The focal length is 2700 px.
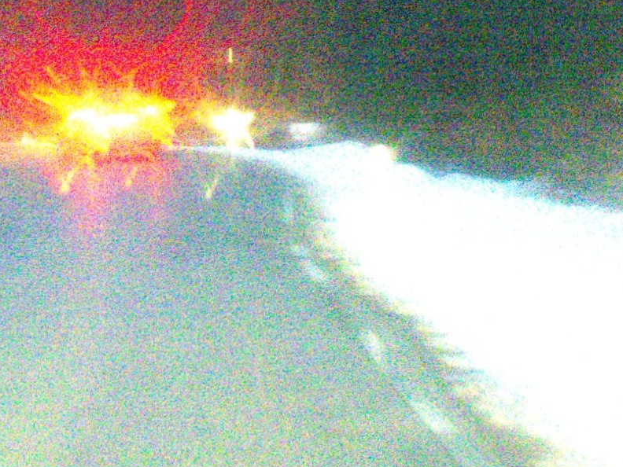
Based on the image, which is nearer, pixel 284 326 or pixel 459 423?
pixel 459 423

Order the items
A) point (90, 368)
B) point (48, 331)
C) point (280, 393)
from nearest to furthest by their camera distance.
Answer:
point (280, 393) < point (90, 368) < point (48, 331)

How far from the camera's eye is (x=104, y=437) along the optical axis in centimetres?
1169

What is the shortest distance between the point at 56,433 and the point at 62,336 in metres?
4.66

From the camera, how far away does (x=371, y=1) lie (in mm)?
60400

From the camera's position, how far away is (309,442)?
11721 millimetres

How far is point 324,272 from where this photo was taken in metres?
22.7

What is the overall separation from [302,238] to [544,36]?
2960 cm

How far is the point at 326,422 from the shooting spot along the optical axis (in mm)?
12146

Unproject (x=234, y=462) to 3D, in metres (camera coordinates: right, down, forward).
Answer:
(-0.31, 0.92, 10.94)

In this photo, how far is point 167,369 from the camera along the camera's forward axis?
1484 centimetres

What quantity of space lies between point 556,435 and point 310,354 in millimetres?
3367

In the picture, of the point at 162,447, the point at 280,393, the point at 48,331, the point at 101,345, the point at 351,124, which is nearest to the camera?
the point at 162,447

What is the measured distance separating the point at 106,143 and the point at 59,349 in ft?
122

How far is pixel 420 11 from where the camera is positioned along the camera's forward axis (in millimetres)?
60688

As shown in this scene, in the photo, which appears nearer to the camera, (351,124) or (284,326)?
(284,326)

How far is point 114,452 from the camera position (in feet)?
36.7

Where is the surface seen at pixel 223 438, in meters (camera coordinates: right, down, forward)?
(-0.39, 0.90, 11.99)

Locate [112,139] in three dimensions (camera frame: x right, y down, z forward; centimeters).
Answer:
(-391, -183, 5294)

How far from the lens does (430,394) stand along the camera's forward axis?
1394cm

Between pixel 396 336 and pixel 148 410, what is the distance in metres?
4.46

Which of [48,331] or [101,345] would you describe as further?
[48,331]

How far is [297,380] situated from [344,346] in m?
2.19
